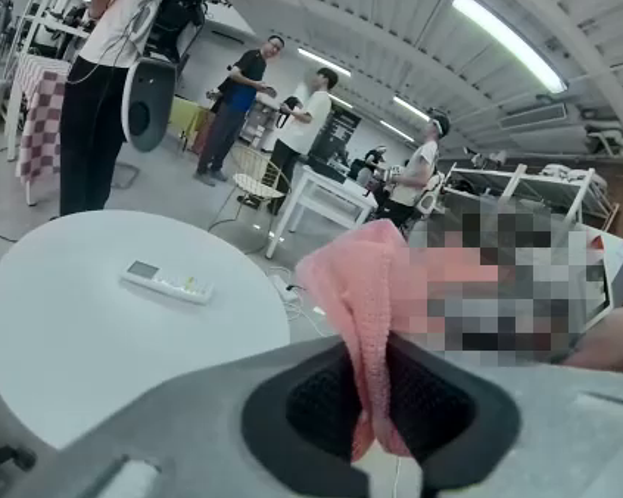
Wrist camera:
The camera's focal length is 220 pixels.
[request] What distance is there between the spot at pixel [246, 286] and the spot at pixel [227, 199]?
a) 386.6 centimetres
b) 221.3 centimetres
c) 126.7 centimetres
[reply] b)
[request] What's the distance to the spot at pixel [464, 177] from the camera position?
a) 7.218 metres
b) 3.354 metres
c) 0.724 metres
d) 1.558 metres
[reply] b)
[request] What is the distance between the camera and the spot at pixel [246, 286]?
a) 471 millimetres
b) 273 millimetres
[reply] a)
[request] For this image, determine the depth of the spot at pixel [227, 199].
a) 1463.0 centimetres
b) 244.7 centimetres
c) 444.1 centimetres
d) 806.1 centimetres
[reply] b)
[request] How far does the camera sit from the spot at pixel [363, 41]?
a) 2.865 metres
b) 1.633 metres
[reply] a)
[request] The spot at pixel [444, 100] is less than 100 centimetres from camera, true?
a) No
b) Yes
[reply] a)
